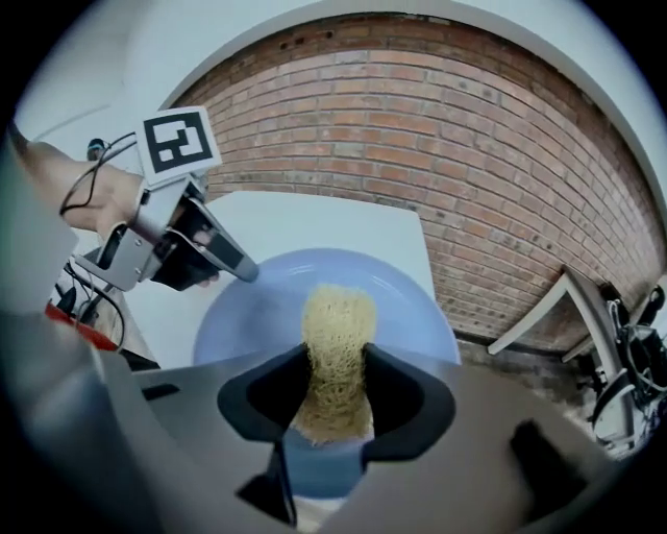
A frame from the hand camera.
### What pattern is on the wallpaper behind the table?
It's a brick wall, not wallpaper

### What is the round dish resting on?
Table

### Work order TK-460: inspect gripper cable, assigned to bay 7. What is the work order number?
TK-460

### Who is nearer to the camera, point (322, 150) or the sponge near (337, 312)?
the sponge near (337, 312)

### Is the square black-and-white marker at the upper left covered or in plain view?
In plain view

